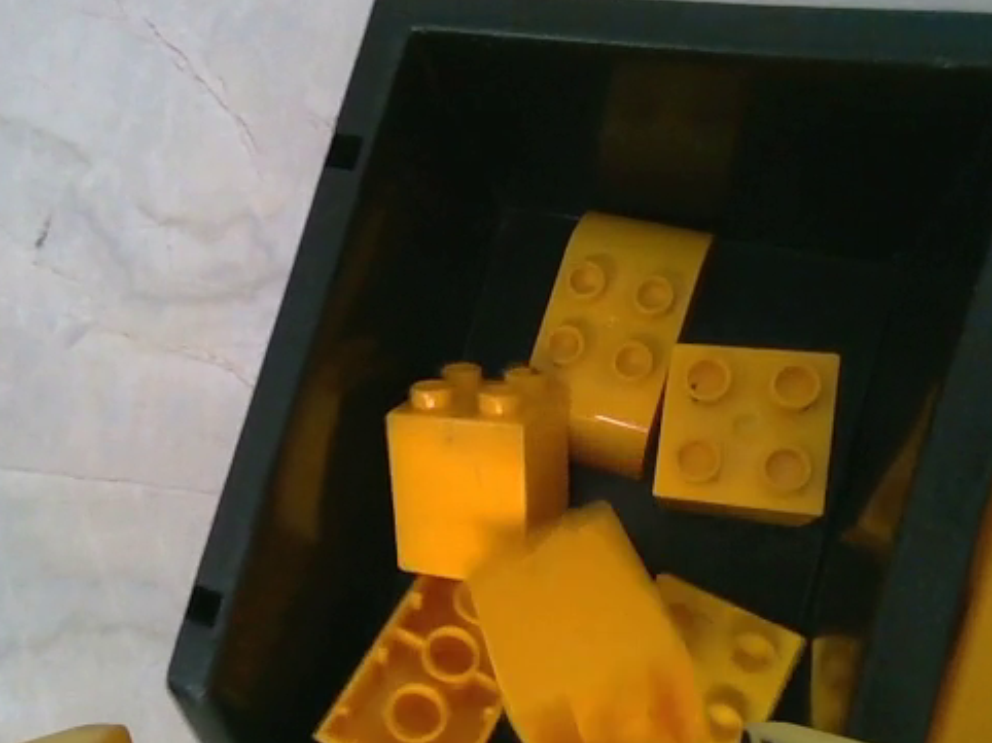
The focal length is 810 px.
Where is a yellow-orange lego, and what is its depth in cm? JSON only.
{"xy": [628, 272], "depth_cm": 19.0}
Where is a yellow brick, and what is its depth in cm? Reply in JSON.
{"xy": [414, 717], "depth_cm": 17.0}
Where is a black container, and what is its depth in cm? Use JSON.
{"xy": [879, 165], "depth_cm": 15.1}
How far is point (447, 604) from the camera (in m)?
0.179
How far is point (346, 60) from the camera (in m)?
0.248
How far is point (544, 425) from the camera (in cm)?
17.4
